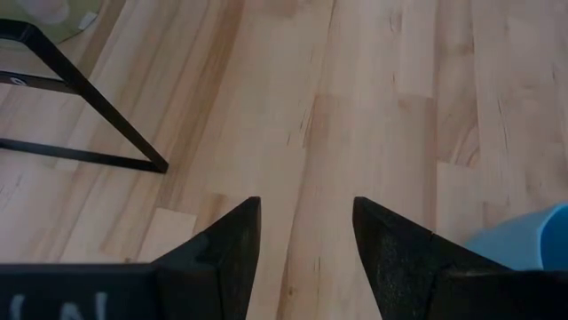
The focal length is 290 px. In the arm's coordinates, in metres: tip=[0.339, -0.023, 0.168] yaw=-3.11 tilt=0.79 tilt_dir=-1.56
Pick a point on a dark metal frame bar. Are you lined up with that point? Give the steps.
Dark metal frame bar: pixel (19, 31)
Where the gripper would land if it went straight down: (294, 264)
Offset right in the image ≈ -0.135 m
Offset up in the image ≈ 0.082 m
Image right, in the arm's axes = (cos(yaw), sin(yaw)) = (cos(-3.11), sin(-3.11)) = (-1.000, -0.032)
Image up, in the arm's axes = (-sin(yaw), cos(yaw)) = (0.032, -1.000)
Move = offset right * image right + offset up * image up = -0.135 * (-1.000, -0.032) + 0.082 * (0.032, -1.000) = (0.138, -0.078) m
Goal = tip + move = (0.339, -0.023) + (0.138, -0.078) = (0.477, -0.101) m
Distance to move = sqrt(0.138^2 + (-0.078)^2) = 0.159 m
Lined up (within 0.02 m)? 0.159 >= 0.02, so no
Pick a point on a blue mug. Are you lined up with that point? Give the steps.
Blue mug: pixel (525, 244)
Where the gripper would land if it went straight down: (294, 264)
Offset right in the image ≈ 0.153 m
Offset up in the image ≈ 0.003 m
Image right, in the arm's axes = (cos(yaw), sin(yaw)) = (cos(-3.11), sin(-3.11)) = (-1.000, -0.032)
Image up, in the arm's axes = (-sin(yaw), cos(yaw)) = (0.032, -1.000)
Move = offset right * image right + offset up * image up = 0.153 * (-1.000, -0.032) + 0.003 * (0.032, -1.000) = (-0.153, -0.008) m
Goal = tip + move = (0.339, -0.023) + (-0.153, -0.008) = (0.186, -0.031) m
Distance to move = sqrt((-0.153)^2 + (-0.008)^2) = 0.153 m
Lined up (within 0.02 m)? 0.153 >= 0.02, so no
